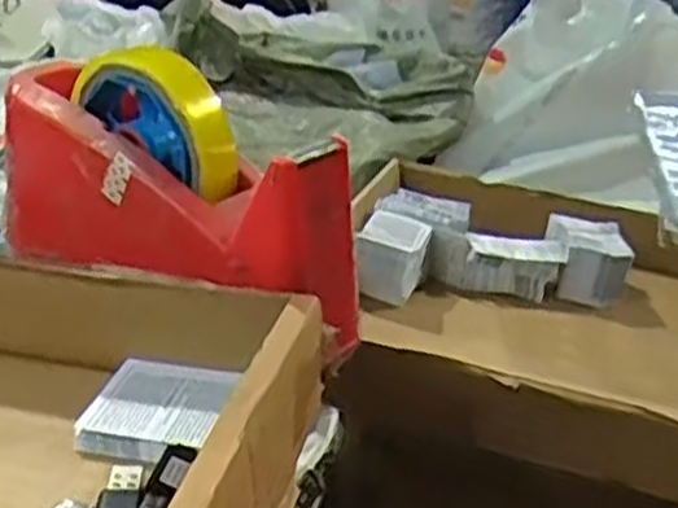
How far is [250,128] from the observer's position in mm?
1357

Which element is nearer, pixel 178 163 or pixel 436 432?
pixel 178 163

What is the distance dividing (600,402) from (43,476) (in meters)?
0.357

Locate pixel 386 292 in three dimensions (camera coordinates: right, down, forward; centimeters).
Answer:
(4.0, 3.2, 78.8)

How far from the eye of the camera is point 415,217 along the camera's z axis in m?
0.854

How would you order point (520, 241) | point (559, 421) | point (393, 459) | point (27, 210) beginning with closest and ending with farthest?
point (27, 210), point (559, 421), point (393, 459), point (520, 241)

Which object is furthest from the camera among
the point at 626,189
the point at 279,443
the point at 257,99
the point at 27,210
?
the point at 257,99

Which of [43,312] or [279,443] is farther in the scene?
[43,312]

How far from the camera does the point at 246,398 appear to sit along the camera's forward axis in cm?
32.3

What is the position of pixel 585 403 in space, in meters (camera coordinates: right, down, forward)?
(0.154, 0.094, 0.588)

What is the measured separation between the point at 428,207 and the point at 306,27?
91.5 centimetres

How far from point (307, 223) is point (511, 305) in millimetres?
465

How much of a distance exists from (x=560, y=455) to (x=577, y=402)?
3.8 centimetres

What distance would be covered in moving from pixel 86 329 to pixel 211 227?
72 millimetres

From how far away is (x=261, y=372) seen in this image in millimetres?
341

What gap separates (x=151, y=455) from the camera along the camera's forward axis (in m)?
0.372

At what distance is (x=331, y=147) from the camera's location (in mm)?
398

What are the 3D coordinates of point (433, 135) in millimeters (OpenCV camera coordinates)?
(136, -170, 1351)

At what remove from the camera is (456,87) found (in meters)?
1.432

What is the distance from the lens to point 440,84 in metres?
1.351

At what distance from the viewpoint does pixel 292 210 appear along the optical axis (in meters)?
0.390

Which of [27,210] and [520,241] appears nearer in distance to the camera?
[27,210]
